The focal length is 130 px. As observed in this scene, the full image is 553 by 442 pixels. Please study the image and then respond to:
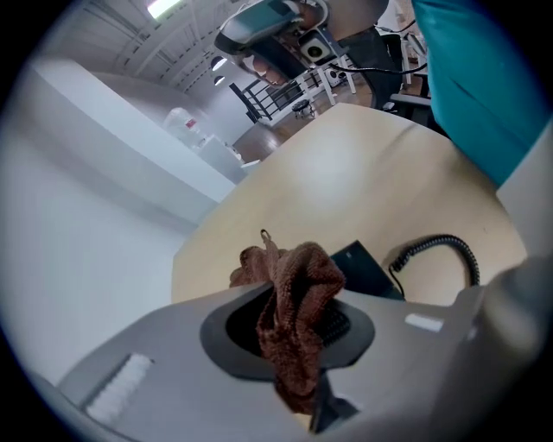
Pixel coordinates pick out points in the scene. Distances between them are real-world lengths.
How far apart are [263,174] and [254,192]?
0.06 metres

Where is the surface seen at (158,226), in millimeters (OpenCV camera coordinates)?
(-678, 43, 578)

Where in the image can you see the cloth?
(298,289)

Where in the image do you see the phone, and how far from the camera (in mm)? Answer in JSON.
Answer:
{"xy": [371, 270], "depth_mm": 123}

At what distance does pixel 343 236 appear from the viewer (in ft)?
0.59

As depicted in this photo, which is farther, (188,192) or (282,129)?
(282,129)

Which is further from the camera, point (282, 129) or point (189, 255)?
point (282, 129)

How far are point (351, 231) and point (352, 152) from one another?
0.533ft

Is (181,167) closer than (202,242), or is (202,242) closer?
(202,242)

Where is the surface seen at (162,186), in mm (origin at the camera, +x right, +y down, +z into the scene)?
(-660, -187, 583)

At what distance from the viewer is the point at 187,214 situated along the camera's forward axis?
77.1 centimetres

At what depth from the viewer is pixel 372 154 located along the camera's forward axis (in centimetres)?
19.6

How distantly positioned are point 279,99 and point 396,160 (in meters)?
3.49

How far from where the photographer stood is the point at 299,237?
0.729 feet

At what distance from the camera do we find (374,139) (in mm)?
206

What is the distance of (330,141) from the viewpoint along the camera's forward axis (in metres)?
0.27

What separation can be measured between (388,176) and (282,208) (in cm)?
19.9

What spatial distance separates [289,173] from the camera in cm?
29.5

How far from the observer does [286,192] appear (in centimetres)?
27.9
